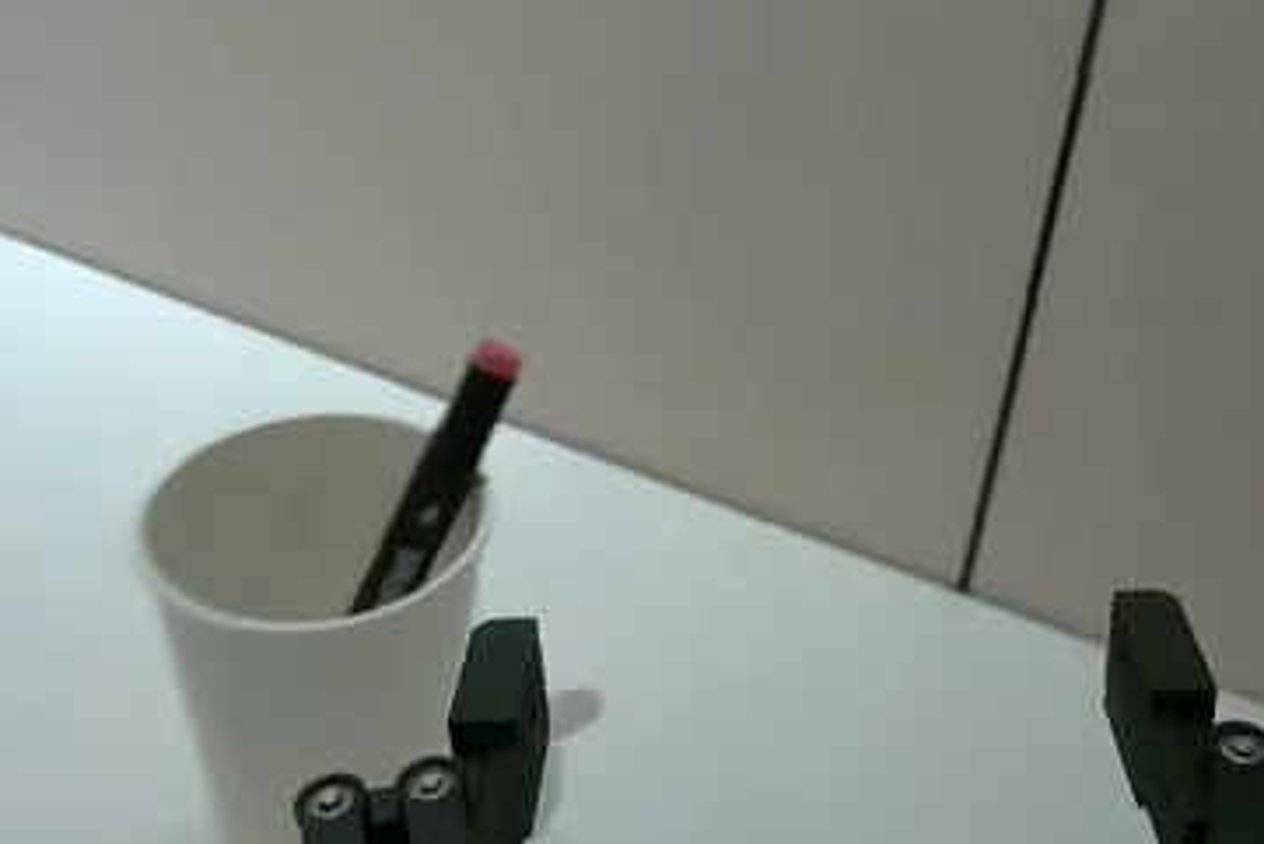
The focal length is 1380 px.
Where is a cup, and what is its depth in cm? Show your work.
Location: (292, 684)
Edge pixels: (178, 692), (479, 598)
Size in pixels = sqrt((479 - 178)**2 + (692 - 598)**2) = 315 px
Physical size ~ 7.6 cm
Depth = focal length * physical size / size in pixels = 1380 * 7.6 / 315 = 33.3 cm
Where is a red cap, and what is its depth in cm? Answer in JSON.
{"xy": [495, 358], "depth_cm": 36.7}
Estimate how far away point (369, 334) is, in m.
0.593
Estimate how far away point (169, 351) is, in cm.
59.3
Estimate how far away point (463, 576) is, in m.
0.348
